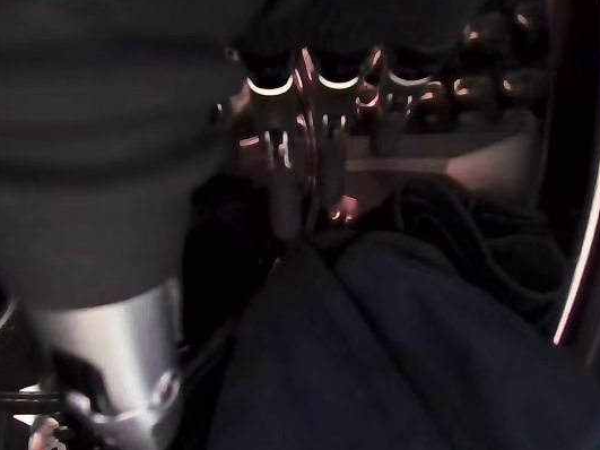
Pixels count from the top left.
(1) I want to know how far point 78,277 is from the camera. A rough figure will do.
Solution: 0.06 metres
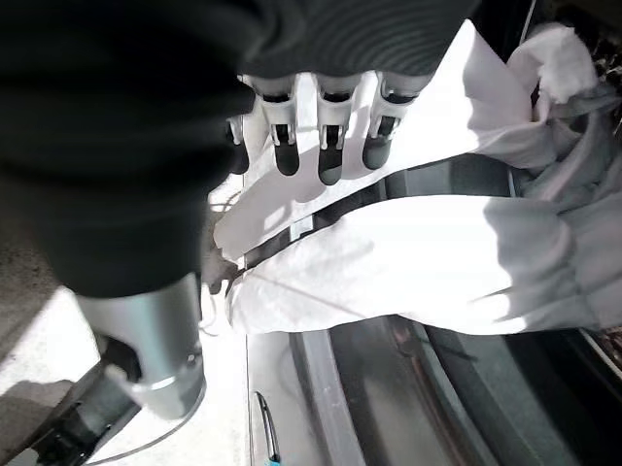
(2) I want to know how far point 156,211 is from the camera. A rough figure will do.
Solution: 0.06 metres
